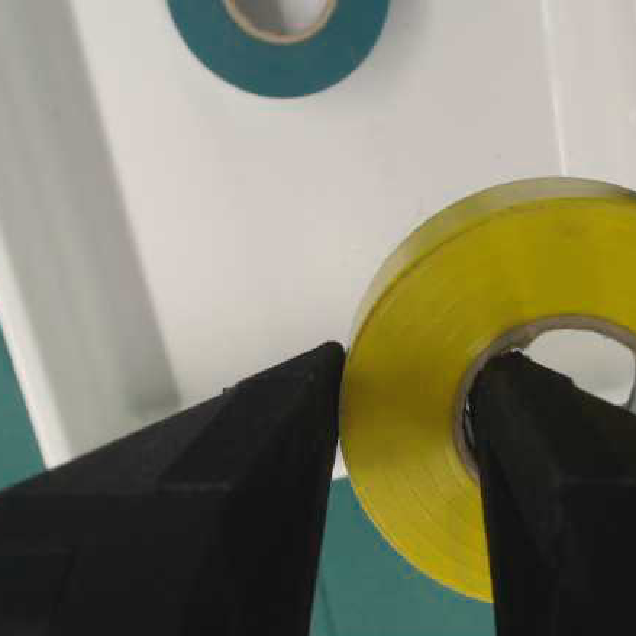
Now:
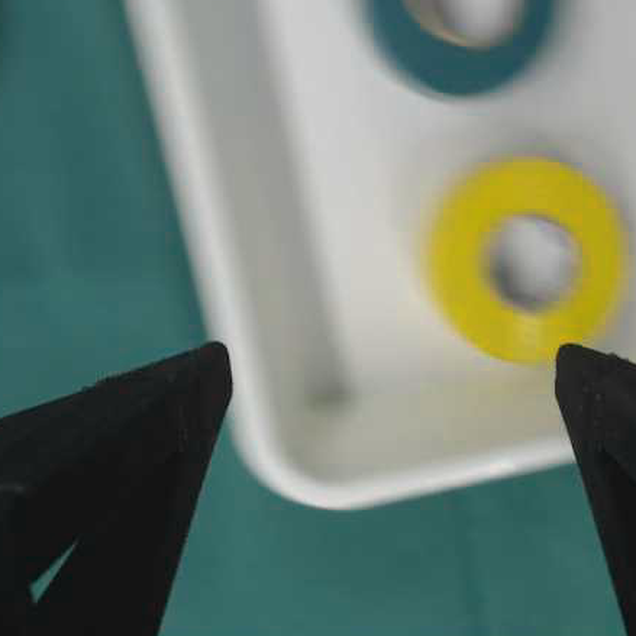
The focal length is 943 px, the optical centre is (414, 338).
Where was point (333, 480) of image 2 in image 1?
hidden
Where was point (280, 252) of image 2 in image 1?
[108, 252]
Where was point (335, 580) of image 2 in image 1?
hidden
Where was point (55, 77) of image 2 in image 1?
out of view
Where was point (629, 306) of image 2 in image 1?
hidden
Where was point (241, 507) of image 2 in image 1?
hidden
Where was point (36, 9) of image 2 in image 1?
out of view
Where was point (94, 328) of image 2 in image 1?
out of view
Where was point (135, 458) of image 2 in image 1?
on the gripper
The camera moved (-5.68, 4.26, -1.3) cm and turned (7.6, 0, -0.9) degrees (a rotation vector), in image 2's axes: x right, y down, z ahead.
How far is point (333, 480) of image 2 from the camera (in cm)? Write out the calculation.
Match in image 1: hidden, so can't triangulate
Estimated depth: about 32.4 cm
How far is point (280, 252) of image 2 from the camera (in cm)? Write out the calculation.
Match in image 1: (108, 252)
Lens distortion: small
Without the rotation = (108, 252) rotated by (-7.6, 0, 0.9) degrees = (110, 373)
Disparity in x = 110 - 280 = -170 px
Pixels from centre = 110 - 414 = -304 px
Depth = (focal length * move right - pixels from centre * move ahead) / disparity = (943 * (-5.68) - (-304) * (-1.3)) / (-170) = (-5356.24 - 395.2) / (-170) = -5751.44 / (-170) = 33.8 cm
